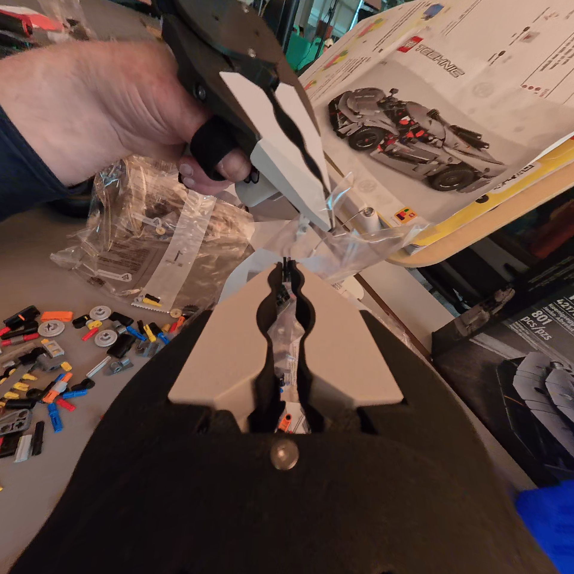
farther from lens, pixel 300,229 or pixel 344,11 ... Pixel 344,11.
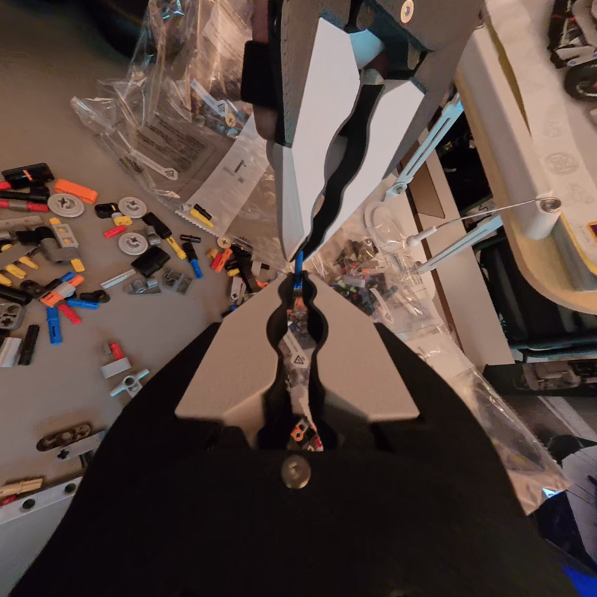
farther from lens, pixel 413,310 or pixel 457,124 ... Pixel 457,124.
